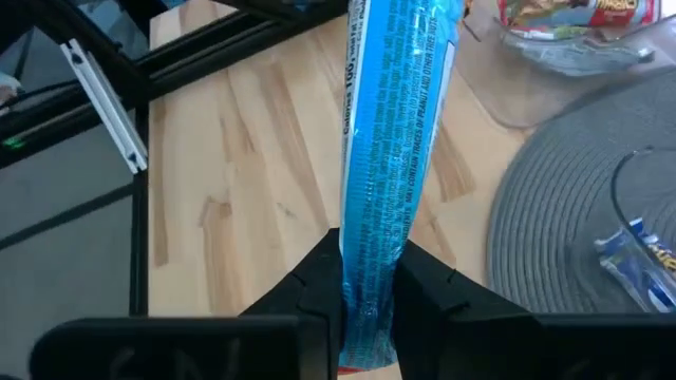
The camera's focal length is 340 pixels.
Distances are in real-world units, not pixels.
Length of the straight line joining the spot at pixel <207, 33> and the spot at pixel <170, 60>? 0.062 m
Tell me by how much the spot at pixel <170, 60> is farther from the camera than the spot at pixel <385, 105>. 0.381 m
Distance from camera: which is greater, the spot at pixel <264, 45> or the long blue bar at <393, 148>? The spot at pixel <264, 45>
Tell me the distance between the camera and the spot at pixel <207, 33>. 0.452 m
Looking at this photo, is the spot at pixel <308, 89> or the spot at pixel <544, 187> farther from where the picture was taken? The spot at pixel <308, 89>
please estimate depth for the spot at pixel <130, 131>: 0.397 m
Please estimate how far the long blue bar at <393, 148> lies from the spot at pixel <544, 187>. 0.243 m
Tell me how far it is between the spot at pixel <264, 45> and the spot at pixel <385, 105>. 0.408 m
